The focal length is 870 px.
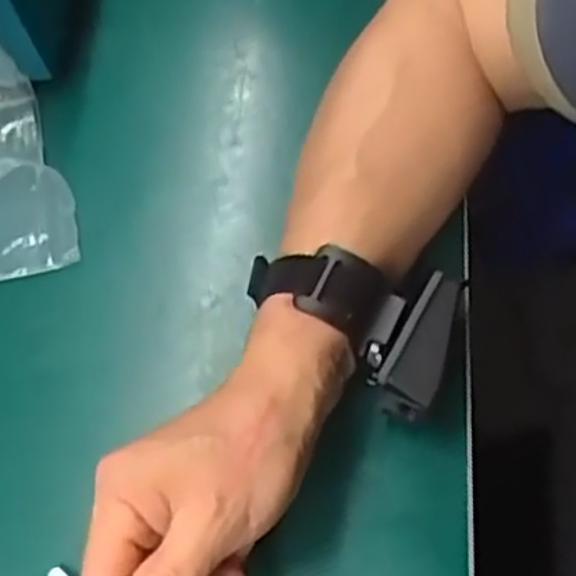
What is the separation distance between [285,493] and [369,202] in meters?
0.14

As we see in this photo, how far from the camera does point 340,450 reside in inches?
16.83

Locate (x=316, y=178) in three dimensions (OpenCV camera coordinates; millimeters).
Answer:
(14, -53, 423)

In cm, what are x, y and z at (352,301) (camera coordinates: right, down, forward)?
(2.9, 0.6, 39.8)

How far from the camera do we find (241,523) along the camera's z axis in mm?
355

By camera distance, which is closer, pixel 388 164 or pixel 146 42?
pixel 388 164

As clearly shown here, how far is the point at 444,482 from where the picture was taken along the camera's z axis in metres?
0.42

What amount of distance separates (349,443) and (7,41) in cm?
31.6

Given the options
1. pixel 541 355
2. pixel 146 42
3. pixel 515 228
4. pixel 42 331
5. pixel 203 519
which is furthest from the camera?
pixel 541 355

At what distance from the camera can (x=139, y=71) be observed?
554 mm

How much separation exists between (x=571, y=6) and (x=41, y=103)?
0.30 metres

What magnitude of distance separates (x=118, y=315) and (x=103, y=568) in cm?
15.6

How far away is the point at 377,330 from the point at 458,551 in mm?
107

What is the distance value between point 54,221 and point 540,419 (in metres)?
0.81

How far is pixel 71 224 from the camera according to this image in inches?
19.44

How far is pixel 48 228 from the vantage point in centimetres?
49.4

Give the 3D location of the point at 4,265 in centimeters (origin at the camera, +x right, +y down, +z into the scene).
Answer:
(-15.9, -1.3, 48.3)

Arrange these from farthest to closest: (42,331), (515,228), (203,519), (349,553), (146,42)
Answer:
(515,228)
(146,42)
(42,331)
(349,553)
(203,519)

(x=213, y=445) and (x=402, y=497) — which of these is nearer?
(x=213, y=445)

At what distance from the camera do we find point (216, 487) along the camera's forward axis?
1.167 feet

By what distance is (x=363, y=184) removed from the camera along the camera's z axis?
0.42m

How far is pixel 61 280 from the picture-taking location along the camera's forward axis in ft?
1.60

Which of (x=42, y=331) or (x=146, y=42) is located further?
(x=146, y=42)
